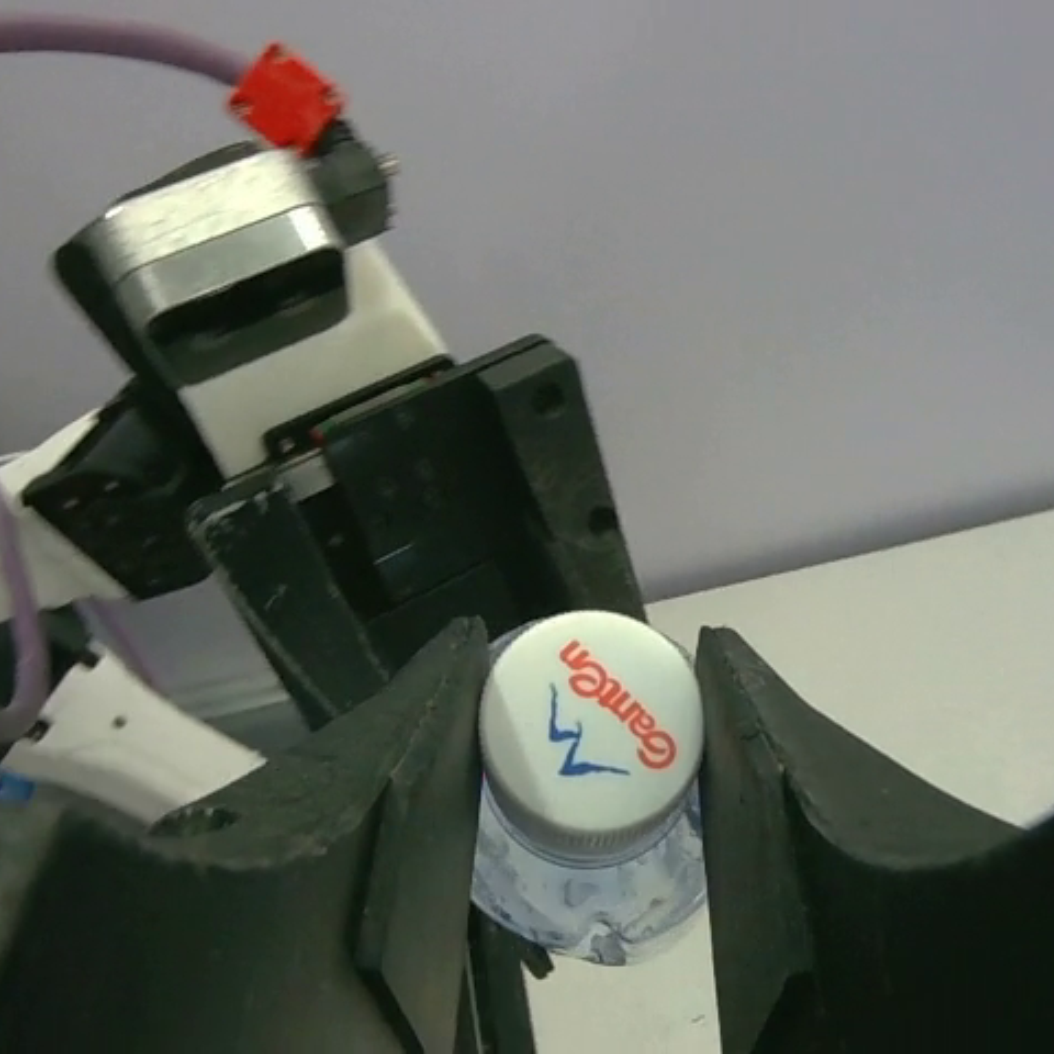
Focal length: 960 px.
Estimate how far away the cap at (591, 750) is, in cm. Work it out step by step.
True size ≈ 3.2 cm
Edges: (591, 611), (591, 857)
Apparent size = 857 - 611 = 246 px
Depth = focal length × true size / apparent size = 960 × 3.2 / 246 = 12.5 cm
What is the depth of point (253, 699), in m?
0.848
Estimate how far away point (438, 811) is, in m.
0.100
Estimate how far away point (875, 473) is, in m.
0.861
